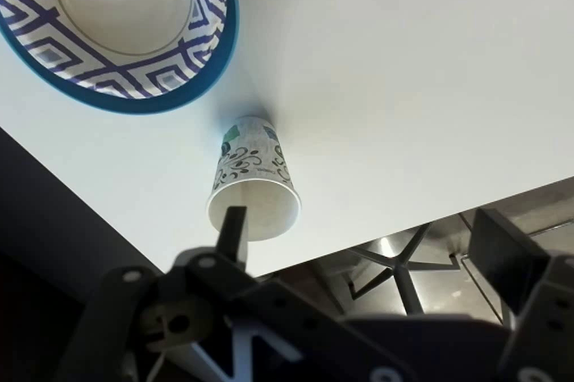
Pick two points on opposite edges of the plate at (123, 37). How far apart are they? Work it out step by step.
Physical size ≈ 16.4 cm
Edge pixels: (9, 44), (233, 44)
Size in pixels = 233 - 9 = 224 px
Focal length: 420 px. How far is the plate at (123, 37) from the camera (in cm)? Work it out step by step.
Depth = focal length * physical size / size in pixels = 420 * 16.4 / 224 = 30.7 cm
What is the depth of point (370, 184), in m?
0.538
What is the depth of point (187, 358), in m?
1.387
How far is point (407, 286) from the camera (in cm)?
194.7
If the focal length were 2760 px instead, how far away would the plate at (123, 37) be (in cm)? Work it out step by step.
Depth = focal length * physical size / size in pixels = 2760 * 16.4 / 224 = 202.1 cm
